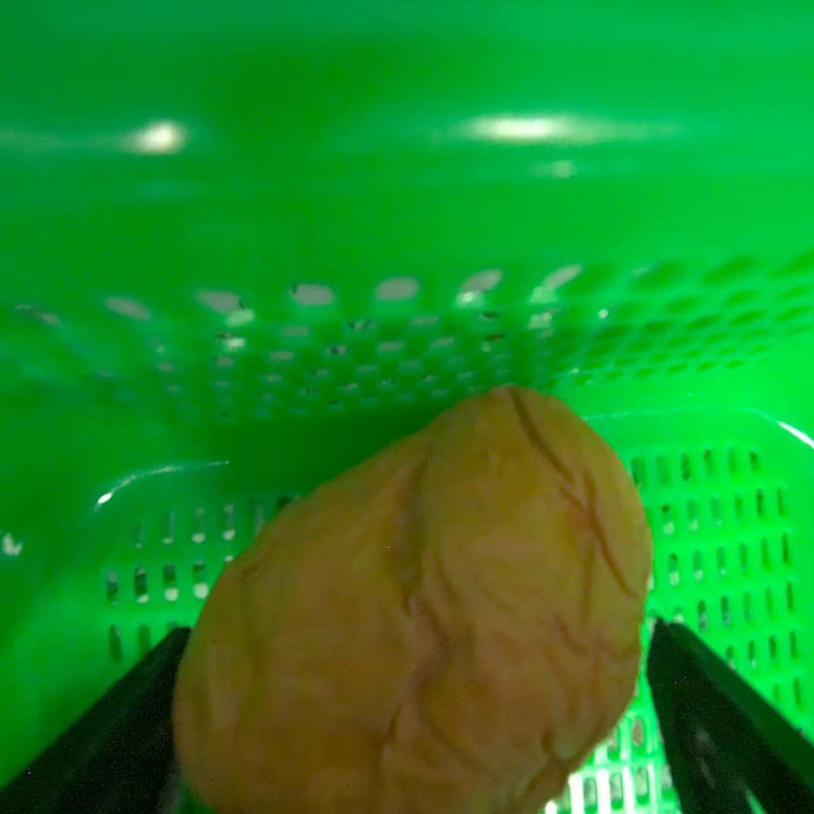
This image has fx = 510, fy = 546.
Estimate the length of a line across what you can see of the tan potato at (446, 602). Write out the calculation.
True span ~ 6.9 cm
Opposite edges: (208, 602), (644, 602)
Span in pixels = 644 - 208 = 436 px
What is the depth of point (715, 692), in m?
0.075
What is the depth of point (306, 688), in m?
0.071
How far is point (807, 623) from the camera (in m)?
0.134
